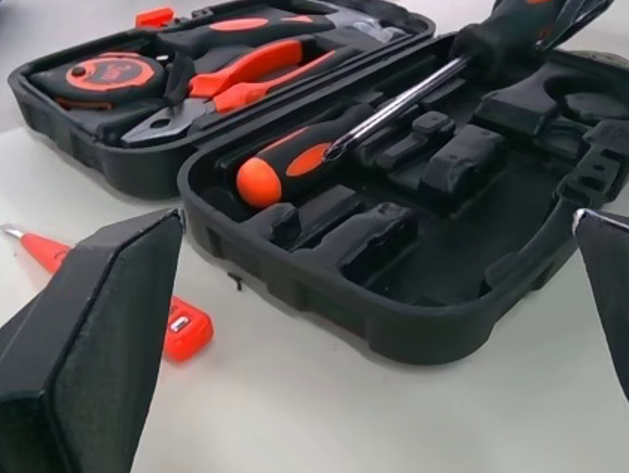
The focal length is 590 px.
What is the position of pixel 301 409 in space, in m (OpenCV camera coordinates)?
(-0.004, 0.053, 0.183)

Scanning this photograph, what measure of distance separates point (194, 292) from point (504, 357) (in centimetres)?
11.5

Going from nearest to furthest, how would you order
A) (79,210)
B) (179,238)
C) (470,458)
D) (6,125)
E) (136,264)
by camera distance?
1. (136,264)
2. (179,238)
3. (470,458)
4. (79,210)
5. (6,125)

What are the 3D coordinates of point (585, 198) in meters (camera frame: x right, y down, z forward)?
(0.105, -0.015, 0.225)

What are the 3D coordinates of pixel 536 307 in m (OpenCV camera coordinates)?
(0.082, 0.026, 0.216)

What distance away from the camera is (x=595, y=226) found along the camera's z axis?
9.6 cm

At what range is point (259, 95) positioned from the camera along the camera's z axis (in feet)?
1.011

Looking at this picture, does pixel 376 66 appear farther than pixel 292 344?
Yes

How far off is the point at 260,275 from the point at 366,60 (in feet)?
0.568

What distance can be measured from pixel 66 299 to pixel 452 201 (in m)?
0.200

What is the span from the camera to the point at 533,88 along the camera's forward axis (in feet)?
1.019

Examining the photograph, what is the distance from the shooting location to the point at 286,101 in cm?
29.6

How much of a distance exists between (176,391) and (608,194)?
0.199m

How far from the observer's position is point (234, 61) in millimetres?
336

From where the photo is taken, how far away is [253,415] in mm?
182

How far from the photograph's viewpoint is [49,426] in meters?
0.062

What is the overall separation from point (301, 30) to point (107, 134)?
0.164 metres

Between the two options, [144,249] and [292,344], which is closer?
[144,249]

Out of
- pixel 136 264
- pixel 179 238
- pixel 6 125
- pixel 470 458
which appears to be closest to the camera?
pixel 136 264

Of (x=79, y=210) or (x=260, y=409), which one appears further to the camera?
(x=79, y=210)

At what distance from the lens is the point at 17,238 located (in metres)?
0.253

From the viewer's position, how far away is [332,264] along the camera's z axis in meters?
0.200

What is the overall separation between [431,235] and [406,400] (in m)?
0.076
